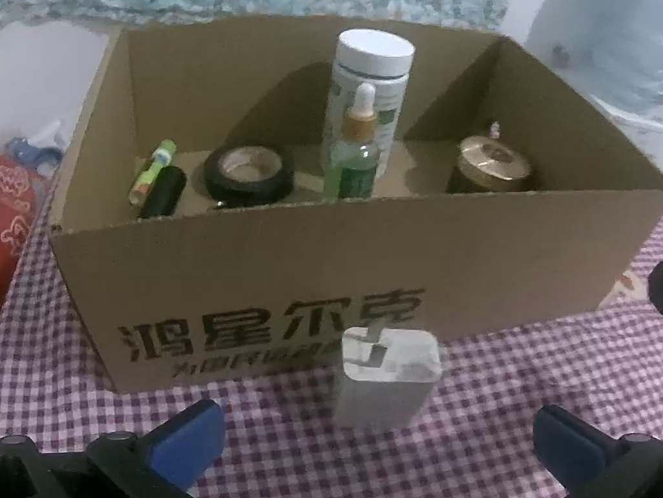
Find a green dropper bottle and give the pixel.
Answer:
(x=355, y=159)
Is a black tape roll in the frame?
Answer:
yes
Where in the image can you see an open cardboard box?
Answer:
(x=274, y=282)
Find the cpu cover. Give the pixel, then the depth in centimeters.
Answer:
not in the image
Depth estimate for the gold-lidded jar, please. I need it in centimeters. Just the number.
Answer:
31.5
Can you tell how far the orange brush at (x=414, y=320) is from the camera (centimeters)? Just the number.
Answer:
not in this picture
